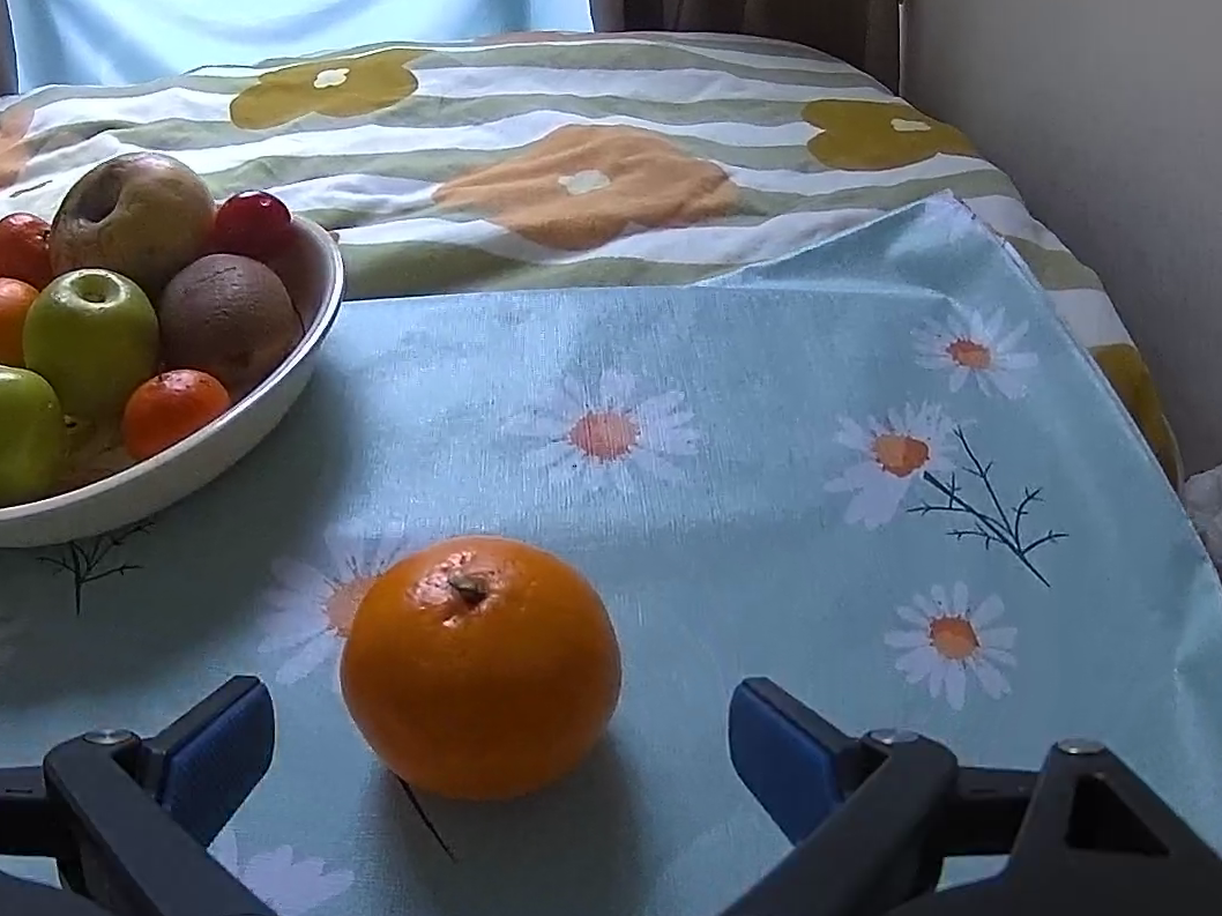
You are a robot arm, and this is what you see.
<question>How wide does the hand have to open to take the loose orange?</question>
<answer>0.057 meters</answer>
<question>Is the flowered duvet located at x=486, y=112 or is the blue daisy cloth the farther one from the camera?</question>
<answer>the flowered duvet</answer>
